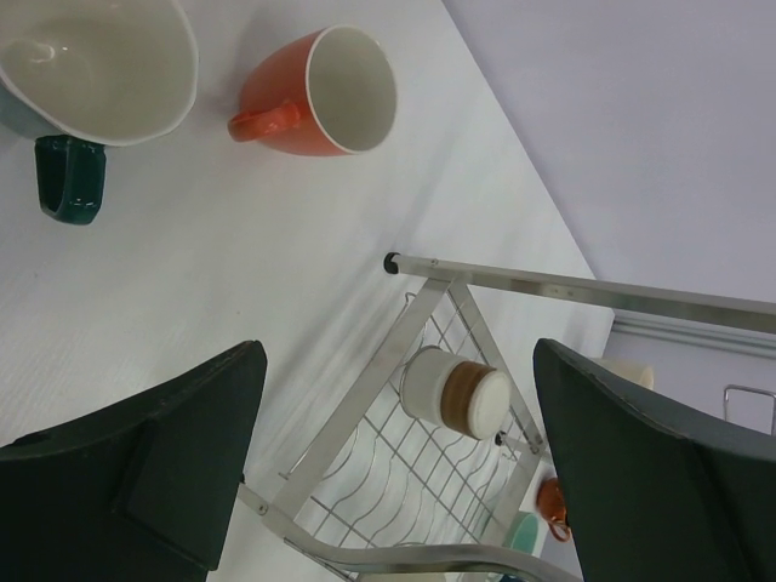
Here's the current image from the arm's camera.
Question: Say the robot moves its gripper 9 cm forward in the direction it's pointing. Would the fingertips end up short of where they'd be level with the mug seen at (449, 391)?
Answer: yes

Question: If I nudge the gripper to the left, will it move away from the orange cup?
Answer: no

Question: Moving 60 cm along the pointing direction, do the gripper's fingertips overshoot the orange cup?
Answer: yes

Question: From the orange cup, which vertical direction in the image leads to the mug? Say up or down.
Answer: down

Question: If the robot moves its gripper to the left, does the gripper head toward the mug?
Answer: no

